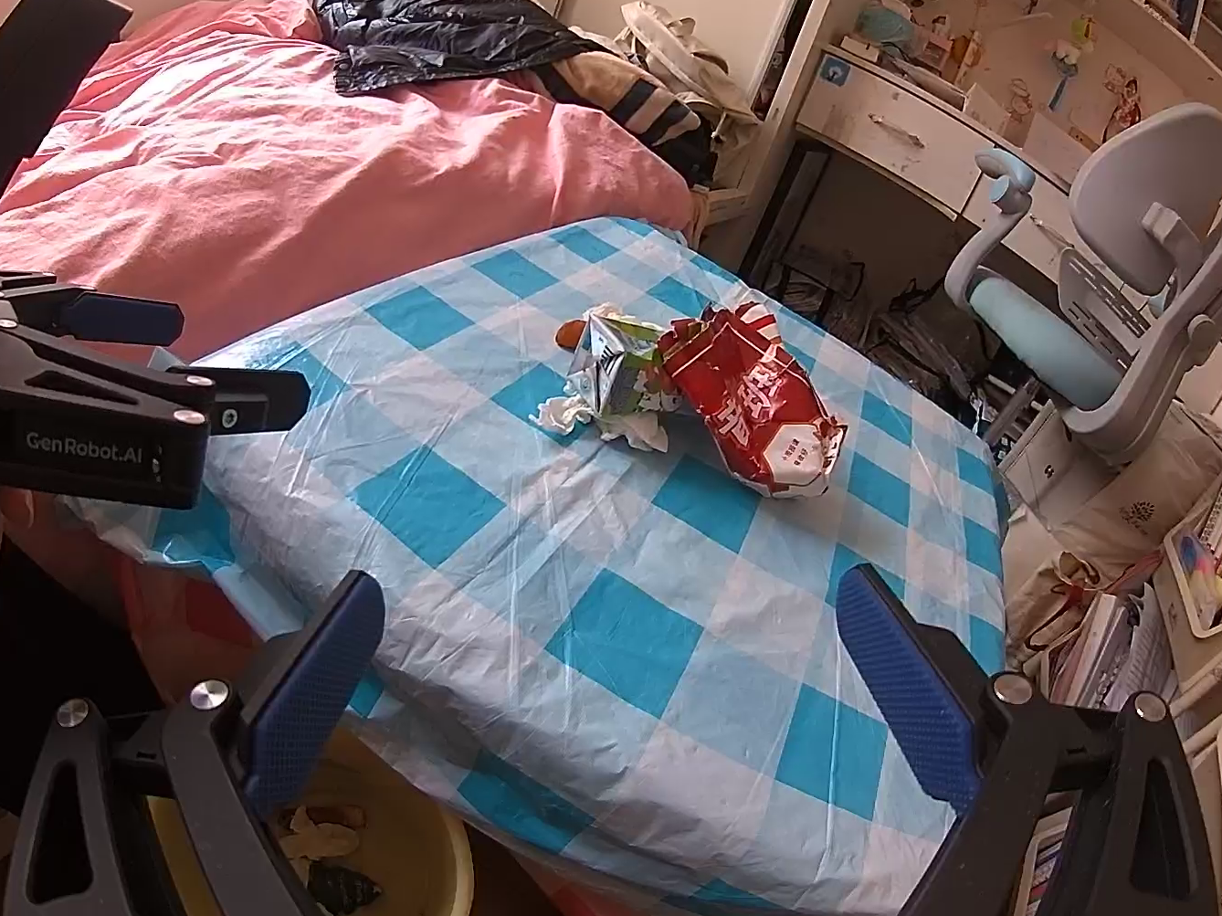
Which of the red snack bag at (774, 430) and the yellow bin at (414, 851) is the camera farther from?
(a) the yellow bin (b) the red snack bag
a
Estimate the physical length of the red snack bag at (774, 430) from the picture.
(a) 451 millimeters (b) 63 millimeters (c) 122 millimeters (d) 234 millimeters
c
What is the distance between the yellow bin at (414, 851) and the red snack bag at (774, 430), measured point to point?
(a) 266 millimeters (b) 1604 millimeters (c) 485 millimeters (d) 882 millimeters
c
